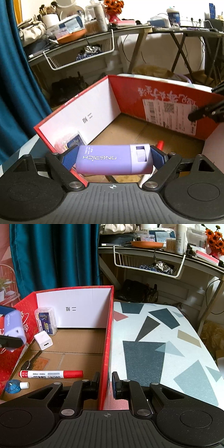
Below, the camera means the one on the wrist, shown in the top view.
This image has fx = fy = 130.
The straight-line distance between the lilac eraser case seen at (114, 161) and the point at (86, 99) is 201 millimetres.
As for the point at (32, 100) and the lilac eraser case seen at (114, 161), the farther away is the point at (32, 100).
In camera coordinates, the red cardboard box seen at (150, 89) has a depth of 270 millimetres.
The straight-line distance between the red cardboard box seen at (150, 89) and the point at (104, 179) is 212 millimetres.
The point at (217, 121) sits 154 millimetres from the camera.
